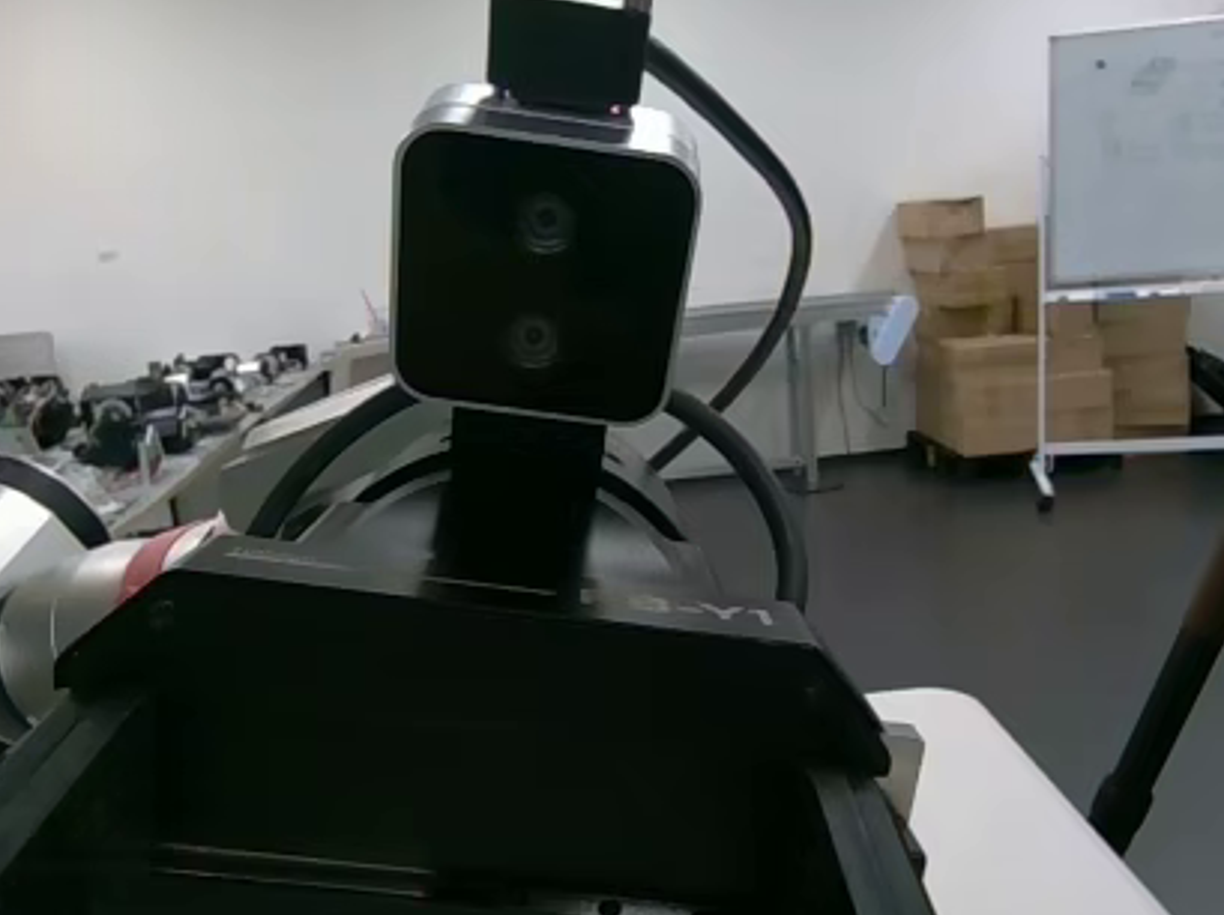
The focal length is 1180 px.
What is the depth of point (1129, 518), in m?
4.65
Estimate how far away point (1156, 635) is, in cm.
342.1
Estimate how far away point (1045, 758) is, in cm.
273.5
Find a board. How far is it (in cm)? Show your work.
Position in the image: (1147, 153)
Edge pixels: (1150, 27), (1162, 281)
Span in pixels = sqrt((1162 - 1150)^2 + (281 - 27)^2) = 254 px
Real span ≈ 94.3 cm
Depth = focal length * real span / span in pixels = 1180 * 94.3 / 254 = 438.1 cm
